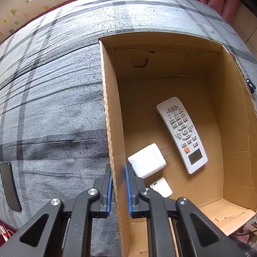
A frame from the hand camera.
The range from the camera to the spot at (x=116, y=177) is 0.096 meters.
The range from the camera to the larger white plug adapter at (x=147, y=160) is 0.178 meters.
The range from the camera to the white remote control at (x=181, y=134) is 0.189 meters.
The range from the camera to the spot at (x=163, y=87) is 0.228 meters.
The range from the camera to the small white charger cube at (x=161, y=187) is 0.170 meters.
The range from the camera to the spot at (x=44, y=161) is 0.210 meters.
